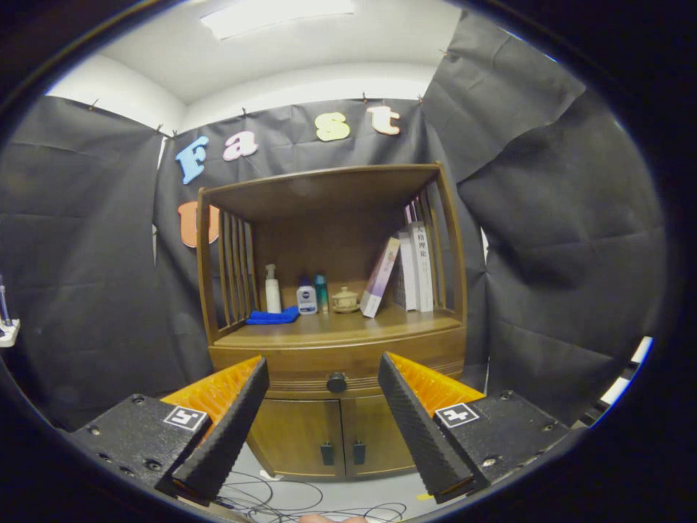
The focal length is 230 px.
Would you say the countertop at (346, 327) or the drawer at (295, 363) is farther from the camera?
the countertop
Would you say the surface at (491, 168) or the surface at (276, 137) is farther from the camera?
the surface at (276, 137)
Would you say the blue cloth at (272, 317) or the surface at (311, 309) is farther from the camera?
the surface at (311, 309)
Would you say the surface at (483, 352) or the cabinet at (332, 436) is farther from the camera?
the surface at (483, 352)
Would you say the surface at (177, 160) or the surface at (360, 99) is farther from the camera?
the surface at (360, 99)
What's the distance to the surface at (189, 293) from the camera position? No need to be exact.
103cm
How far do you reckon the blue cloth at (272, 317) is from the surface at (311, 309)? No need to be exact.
15cm
